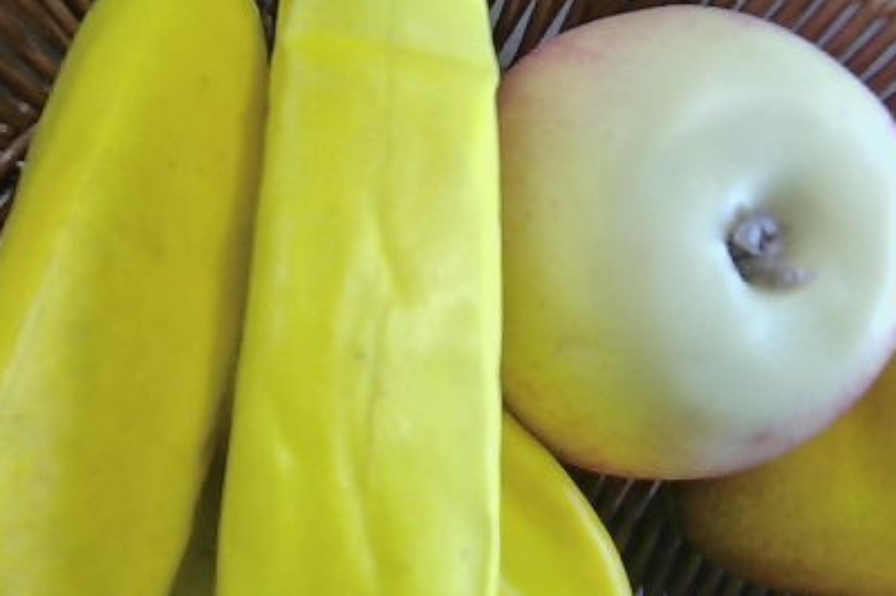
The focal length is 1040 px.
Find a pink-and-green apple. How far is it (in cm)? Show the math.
Pixel: (711, 225)
Opposite edges: (709, 7), (717, 473)
Apparent size = √((717 - 709)² + (473 - 7)²) = 466 px
Actual size ≈ 7.4 cm
Distance = focal length × actual size / apparent size = 1040 × 7.4 / 466 = 16.5 cm
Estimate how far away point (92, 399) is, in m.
0.14
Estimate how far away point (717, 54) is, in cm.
15.7
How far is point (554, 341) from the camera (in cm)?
15.7
